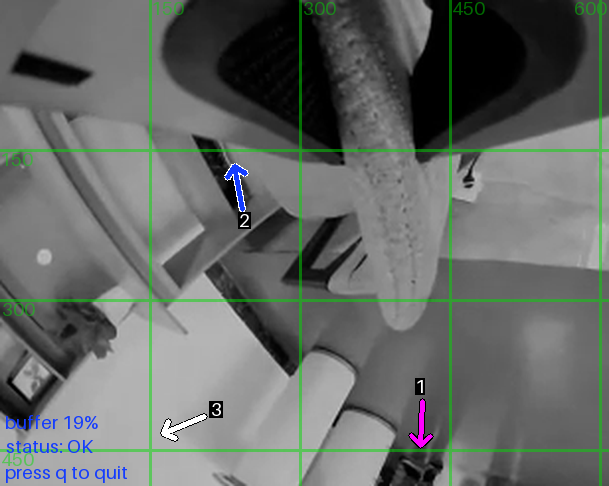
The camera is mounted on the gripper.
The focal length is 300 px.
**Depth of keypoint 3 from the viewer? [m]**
About 1.118 meters

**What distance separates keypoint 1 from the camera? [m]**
About 1.606 meters

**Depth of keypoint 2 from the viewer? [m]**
About 1.395 meters

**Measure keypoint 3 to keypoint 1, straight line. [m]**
About 1.587 meters

